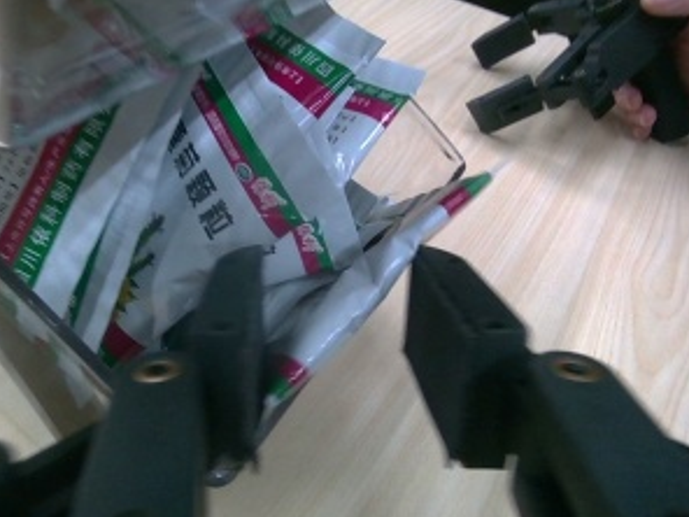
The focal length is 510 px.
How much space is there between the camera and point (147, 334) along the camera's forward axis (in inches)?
3.88

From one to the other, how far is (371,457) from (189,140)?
0.12m

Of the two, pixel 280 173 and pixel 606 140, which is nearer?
pixel 280 173

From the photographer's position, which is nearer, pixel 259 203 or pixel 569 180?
pixel 259 203

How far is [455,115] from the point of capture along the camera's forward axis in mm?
340

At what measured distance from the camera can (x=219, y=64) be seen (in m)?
0.11

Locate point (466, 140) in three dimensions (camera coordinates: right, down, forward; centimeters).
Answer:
(7.5, -7.3, 32.2)

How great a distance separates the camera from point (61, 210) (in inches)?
3.85

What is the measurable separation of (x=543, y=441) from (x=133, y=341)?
7.4 centimetres

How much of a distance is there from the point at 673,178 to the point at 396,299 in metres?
0.22

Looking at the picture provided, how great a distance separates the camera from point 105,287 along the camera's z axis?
0.10 metres

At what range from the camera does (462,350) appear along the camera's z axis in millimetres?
78

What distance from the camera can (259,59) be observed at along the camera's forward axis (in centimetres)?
11.9

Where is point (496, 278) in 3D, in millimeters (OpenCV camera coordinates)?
(71, 9, 246)

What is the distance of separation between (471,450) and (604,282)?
20.5 cm

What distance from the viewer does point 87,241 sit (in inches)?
3.81

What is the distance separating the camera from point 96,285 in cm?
10.0

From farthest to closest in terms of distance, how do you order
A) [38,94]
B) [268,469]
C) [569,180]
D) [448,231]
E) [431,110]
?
[431,110]
[569,180]
[448,231]
[268,469]
[38,94]

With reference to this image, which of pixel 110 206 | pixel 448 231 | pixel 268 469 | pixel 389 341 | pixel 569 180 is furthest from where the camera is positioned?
pixel 569 180

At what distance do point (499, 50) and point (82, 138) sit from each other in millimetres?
354

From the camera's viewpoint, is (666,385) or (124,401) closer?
(124,401)

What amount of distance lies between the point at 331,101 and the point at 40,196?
72 millimetres

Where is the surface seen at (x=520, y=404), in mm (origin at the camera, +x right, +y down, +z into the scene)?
(24, 20, 74)
